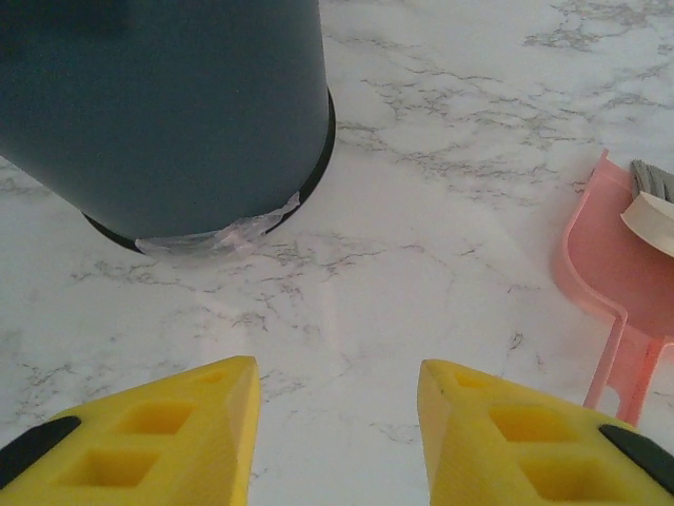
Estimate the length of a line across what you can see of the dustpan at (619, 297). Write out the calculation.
True size: about 16.5 cm
Endpoints: (591, 174), (644, 400)
Size in pixels = sqrt((644 - 591)^2 + (400 - 174)^2) = 232 px
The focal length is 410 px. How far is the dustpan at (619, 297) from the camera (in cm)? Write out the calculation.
Distance = focal length * true size / size in pixels = 410 * 16.5 / 232 = 29.2 cm
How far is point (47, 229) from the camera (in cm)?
33.3
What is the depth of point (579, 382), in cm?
27.8
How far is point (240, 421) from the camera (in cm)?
7.7
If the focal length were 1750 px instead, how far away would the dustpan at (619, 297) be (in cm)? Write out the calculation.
Distance = focal length * true size / size in pixels = 1750 * 16.5 / 232 = 124.5 cm
